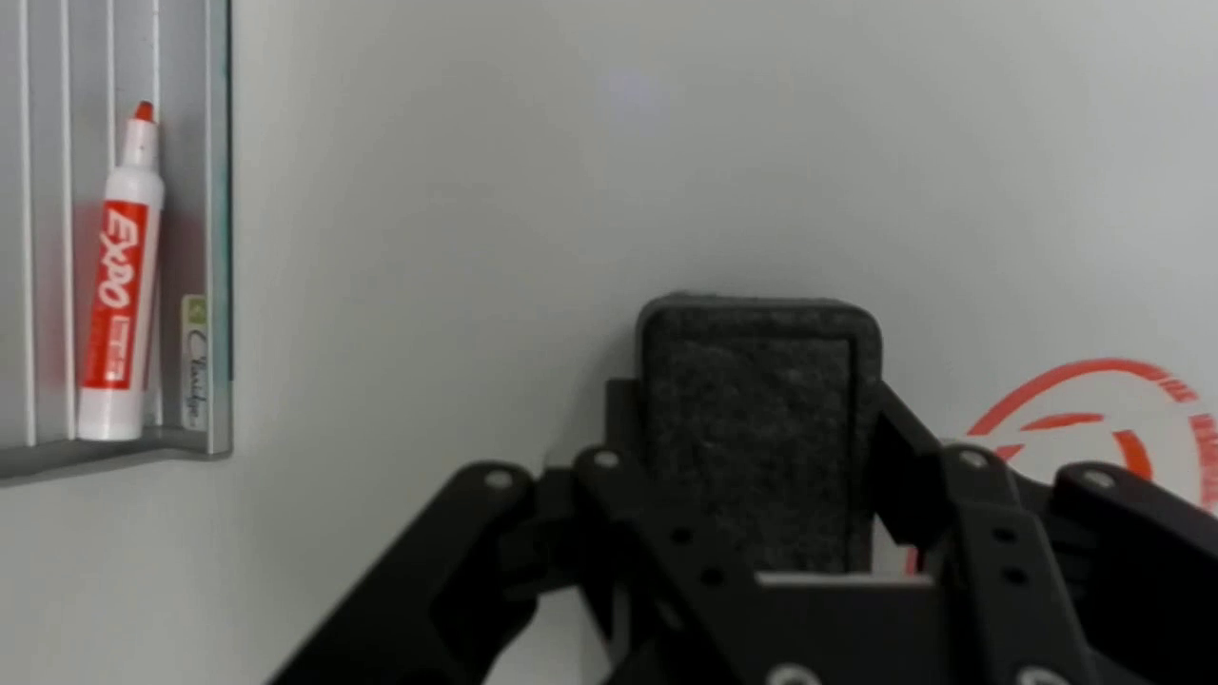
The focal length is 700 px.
1. nearer the camera? the marker or the dark grey felt block
the dark grey felt block
2. What would the marker measure tip to tip?
about 11.7 cm
3. Can you estimate how far the marker at [108, 420] is from the dark grey felt block at [758, 367]?
about 21.8 cm
